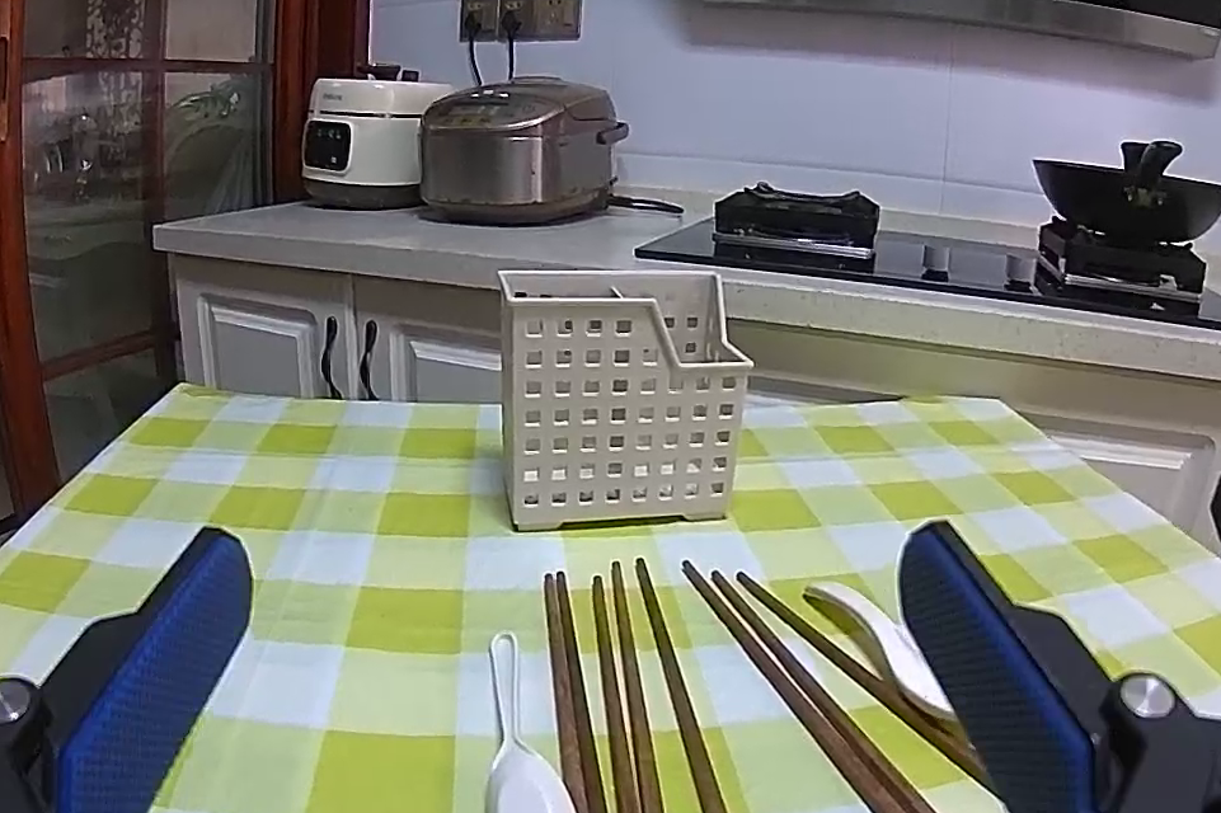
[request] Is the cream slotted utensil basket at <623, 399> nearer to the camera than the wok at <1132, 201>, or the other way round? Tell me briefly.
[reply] The cream slotted utensil basket is closer.
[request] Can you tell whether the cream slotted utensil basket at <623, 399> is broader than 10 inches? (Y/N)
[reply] N
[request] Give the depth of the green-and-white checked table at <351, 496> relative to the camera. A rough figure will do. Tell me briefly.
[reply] About 20 inches from the camera.
